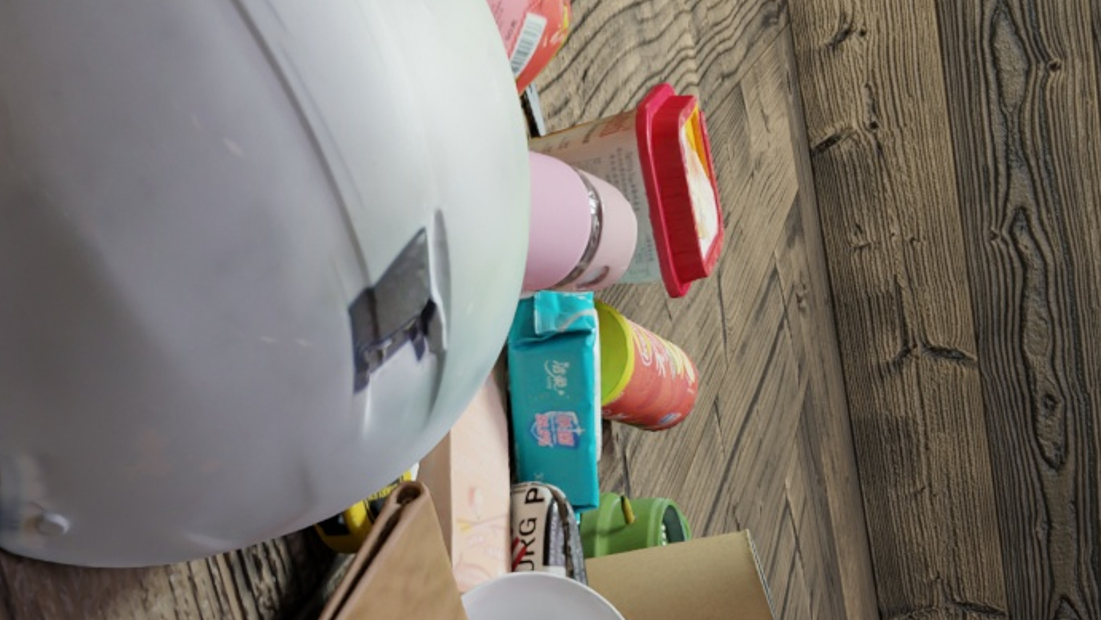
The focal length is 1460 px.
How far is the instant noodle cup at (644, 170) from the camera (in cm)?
88.7
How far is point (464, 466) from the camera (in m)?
0.73
